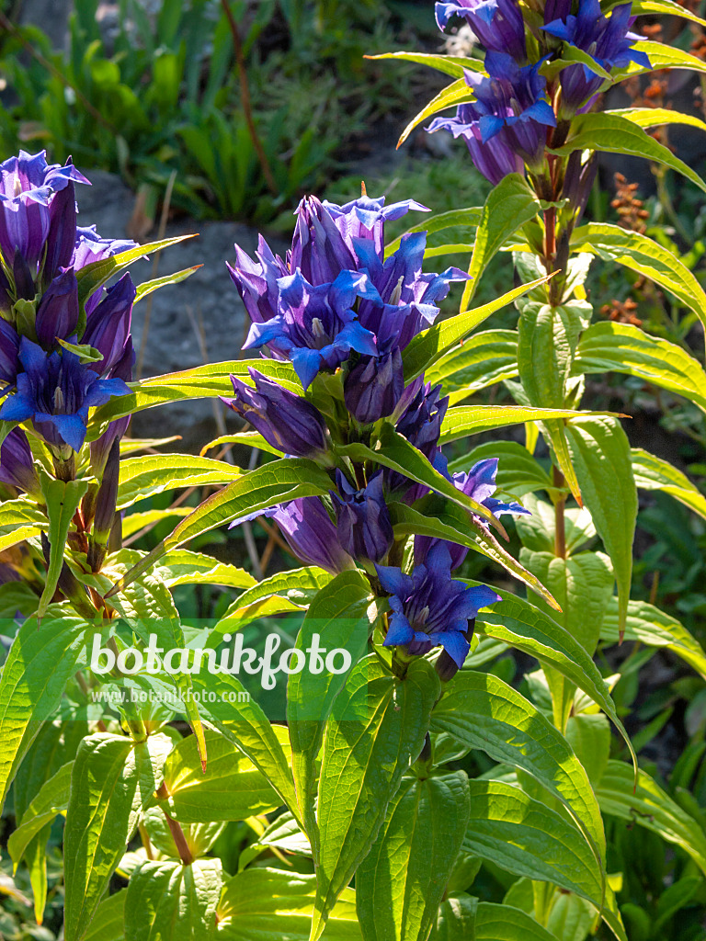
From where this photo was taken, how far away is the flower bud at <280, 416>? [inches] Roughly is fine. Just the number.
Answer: 17
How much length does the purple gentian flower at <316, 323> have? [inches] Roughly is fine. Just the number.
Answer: 2
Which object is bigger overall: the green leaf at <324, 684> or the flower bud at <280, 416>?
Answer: green leaf
